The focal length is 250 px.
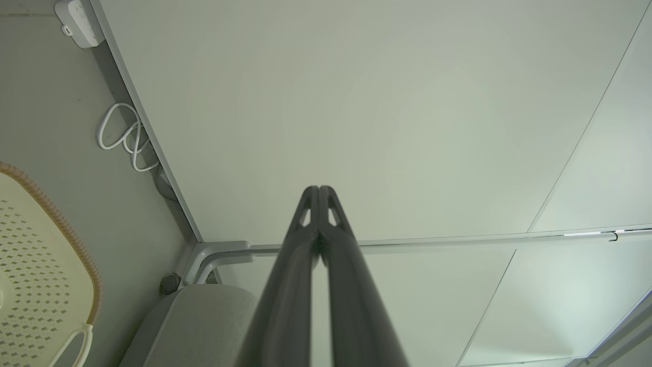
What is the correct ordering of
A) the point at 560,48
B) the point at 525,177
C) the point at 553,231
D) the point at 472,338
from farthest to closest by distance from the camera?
the point at 472,338 > the point at 553,231 > the point at 525,177 > the point at 560,48

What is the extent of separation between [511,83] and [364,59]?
0.364 meters

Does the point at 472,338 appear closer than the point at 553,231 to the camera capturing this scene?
No

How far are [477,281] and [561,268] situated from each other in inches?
13.21

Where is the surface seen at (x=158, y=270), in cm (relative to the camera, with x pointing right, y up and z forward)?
(-51.1, -29.2, 75.5)

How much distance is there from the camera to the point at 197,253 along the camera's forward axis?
857mm

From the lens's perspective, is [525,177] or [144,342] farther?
[525,177]

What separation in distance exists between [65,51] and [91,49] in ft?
0.231

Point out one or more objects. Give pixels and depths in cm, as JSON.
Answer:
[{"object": "white partition panel", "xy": [382, 128], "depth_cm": 65.1}]

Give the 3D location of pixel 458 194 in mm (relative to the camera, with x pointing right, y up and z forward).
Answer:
(418, -58, 774)

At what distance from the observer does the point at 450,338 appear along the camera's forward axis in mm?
1303

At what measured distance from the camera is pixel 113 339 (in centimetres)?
57.0

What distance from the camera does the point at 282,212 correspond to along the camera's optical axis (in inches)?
31.85

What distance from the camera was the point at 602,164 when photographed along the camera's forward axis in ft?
2.331

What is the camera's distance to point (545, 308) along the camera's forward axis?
1134mm

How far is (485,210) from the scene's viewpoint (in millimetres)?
811

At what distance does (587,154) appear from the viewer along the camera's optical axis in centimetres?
69.2

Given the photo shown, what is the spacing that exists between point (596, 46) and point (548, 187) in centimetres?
41.4
